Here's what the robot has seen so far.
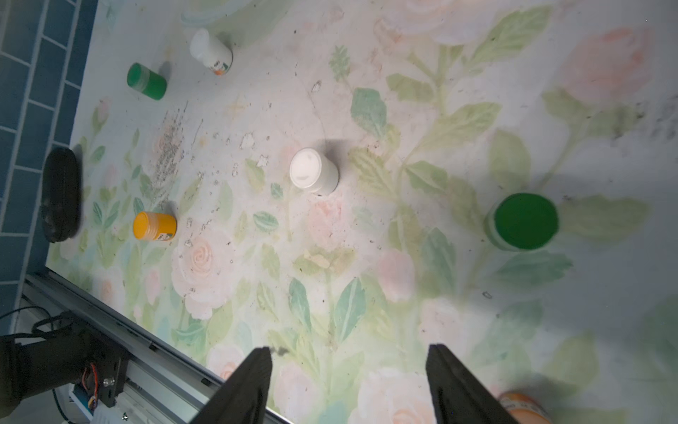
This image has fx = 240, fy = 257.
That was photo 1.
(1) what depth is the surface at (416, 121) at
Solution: Around 20.3 cm.
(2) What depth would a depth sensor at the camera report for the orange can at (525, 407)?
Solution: Around 14.4 cm.
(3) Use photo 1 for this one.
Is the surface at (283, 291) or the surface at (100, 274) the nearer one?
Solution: The surface at (283, 291).
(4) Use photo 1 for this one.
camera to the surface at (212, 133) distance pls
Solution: Around 30.5 cm.
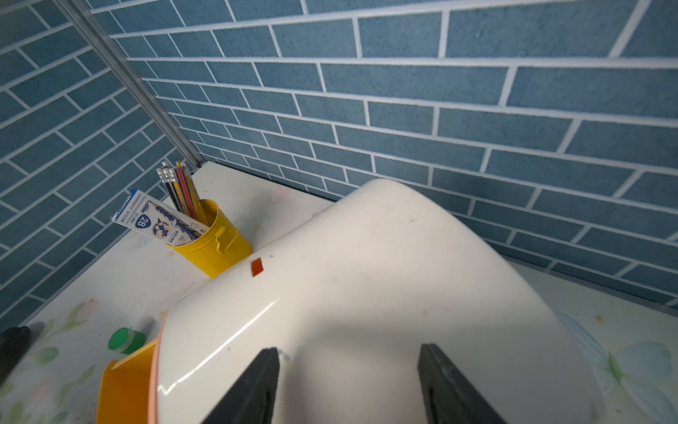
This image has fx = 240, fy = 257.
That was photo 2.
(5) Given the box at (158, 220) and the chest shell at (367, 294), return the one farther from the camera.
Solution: The box.
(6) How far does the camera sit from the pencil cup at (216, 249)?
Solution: Around 39.0 cm.
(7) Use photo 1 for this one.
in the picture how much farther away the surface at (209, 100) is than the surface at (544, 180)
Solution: Around 15.1 cm.
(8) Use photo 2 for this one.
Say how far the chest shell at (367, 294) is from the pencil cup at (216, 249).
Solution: Around 35.1 cm.
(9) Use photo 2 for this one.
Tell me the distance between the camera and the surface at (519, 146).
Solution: Around 25.9 cm.
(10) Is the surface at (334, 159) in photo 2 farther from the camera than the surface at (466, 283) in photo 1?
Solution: Yes.
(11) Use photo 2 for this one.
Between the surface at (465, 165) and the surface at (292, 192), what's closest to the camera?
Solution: The surface at (465, 165).
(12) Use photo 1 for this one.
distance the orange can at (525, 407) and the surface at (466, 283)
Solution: Around 7.2 cm.
